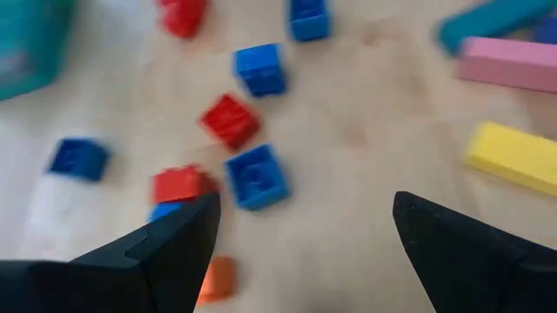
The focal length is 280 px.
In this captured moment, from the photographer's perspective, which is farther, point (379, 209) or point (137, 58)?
point (137, 58)

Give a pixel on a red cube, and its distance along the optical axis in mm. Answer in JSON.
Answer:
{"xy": [228, 121], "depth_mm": 198}

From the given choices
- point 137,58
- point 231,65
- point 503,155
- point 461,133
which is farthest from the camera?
point 137,58

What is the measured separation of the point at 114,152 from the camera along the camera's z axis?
24.0 centimetres

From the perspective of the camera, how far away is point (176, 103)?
24.3cm

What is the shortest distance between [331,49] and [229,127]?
0.104 meters

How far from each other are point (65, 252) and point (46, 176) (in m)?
0.080

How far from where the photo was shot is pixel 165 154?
0.741 feet

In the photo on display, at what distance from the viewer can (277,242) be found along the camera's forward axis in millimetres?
178

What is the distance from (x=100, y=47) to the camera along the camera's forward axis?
0.986 ft

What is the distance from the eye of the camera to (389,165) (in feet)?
0.583

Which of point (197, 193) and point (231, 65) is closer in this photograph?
point (197, 193)

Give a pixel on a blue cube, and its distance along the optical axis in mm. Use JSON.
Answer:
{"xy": [257, 176], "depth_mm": 178}

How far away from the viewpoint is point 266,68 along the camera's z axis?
19.3 centimetres

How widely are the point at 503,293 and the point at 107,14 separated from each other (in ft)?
1.342

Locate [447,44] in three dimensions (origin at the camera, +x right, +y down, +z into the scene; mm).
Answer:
(113, -78, 190)

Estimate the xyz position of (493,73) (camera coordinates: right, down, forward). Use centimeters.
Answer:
(13.0, -5.3, 17.1)

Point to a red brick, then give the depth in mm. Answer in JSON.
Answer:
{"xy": [181, 183], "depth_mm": 175}

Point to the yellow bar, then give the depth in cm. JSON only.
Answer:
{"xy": [514, 156], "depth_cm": 15.0}

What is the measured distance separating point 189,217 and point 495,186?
0.548 feet

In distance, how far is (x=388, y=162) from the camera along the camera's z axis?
0.179m
